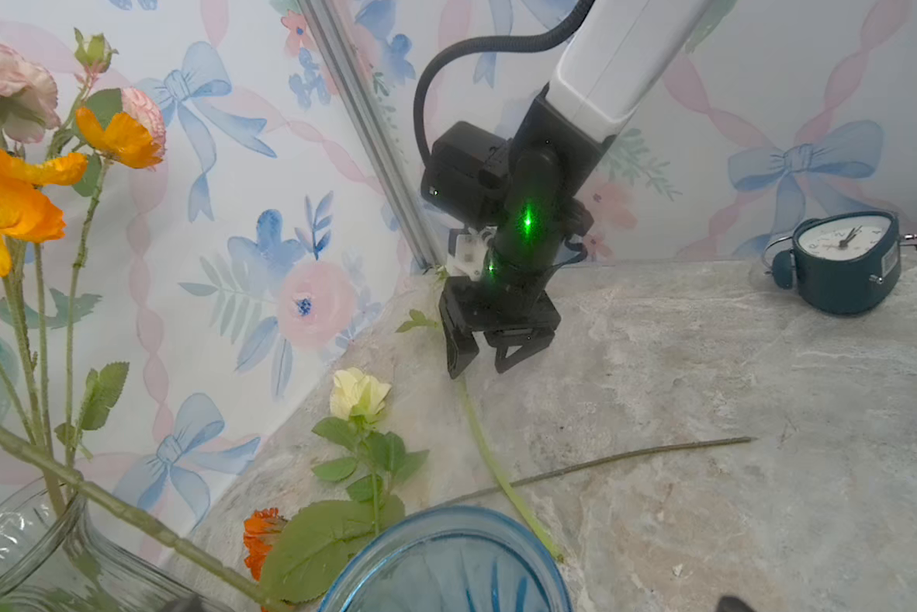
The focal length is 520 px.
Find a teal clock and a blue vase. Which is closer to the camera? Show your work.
Teal clock: at (840, 264), depth ≈ 46.5 cm
Blue vase: at (447, 603), depth ≈ 21.0 cm
Comparison: 21.0 < 46.5
Closer: blue vase
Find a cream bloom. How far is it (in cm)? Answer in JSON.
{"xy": [359, 394], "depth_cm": 62.1}
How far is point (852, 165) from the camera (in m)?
0.550
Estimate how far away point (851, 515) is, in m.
0.355
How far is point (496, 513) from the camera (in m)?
0.197
